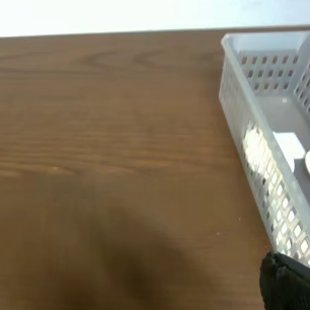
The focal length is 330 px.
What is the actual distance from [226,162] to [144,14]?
0.340 m

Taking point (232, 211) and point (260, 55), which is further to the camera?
point (260, 55)

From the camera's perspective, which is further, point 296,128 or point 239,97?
point 296,128

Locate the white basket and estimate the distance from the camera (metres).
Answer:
(237,92), 0.391 metres

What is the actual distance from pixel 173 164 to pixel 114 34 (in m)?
0.335

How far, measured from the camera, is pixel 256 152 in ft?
1.151

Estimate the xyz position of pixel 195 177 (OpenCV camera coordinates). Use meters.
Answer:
(0.043, 0.026, 0.383)

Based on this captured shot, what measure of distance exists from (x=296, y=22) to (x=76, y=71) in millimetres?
415

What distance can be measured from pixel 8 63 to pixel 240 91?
1.259 feet

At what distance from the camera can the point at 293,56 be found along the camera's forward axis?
452mm

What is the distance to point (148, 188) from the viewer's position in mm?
367

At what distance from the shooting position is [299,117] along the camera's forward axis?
464 millimetres

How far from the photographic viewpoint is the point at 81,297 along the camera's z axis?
0.279 metres

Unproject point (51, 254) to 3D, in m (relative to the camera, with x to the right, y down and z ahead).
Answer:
(-0.099, 0.095, 0.302)

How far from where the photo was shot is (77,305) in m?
0.274

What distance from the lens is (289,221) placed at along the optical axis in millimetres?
288

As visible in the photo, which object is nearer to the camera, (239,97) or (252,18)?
(239,97)

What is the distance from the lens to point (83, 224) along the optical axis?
0.328 m
